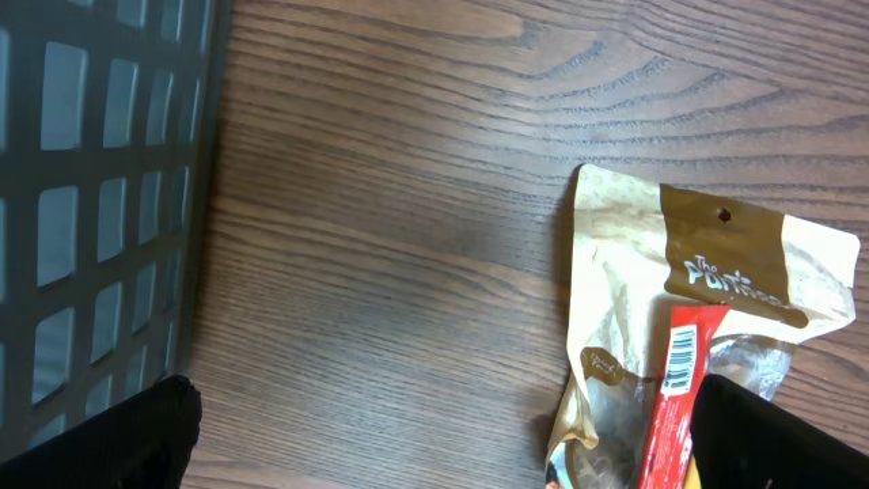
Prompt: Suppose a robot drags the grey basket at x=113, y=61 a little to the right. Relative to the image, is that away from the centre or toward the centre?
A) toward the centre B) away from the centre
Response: A) toward the centre

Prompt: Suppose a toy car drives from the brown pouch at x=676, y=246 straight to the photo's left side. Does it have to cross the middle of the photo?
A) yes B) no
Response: A) yes

